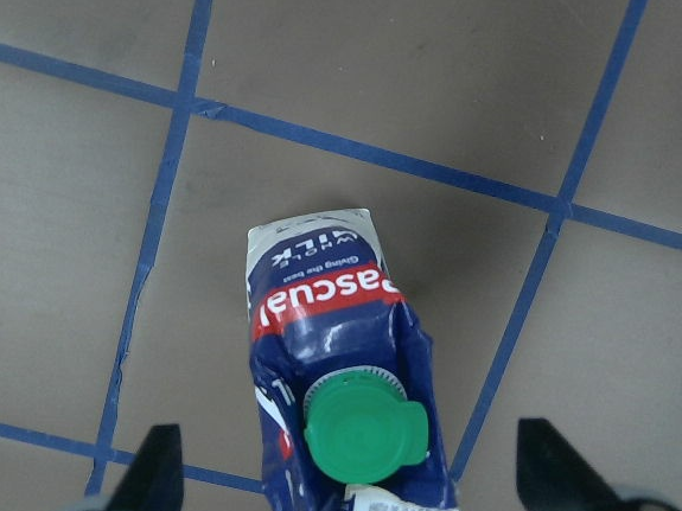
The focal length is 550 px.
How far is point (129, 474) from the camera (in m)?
0.120
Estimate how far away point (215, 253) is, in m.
0.337
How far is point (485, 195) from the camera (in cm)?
33.4
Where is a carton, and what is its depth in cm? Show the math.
Position in the image: (326, 305)
Edge pixels: (255, 389), (431, 358)
Apparent span = sqrt((431 - 255)**2 + (389 - 358)**2) = 179 px
True span ~ 5.4 cm
Depth = focal length * true span / apparent span = 550 * 5.4 / 179 = 16.6 cm
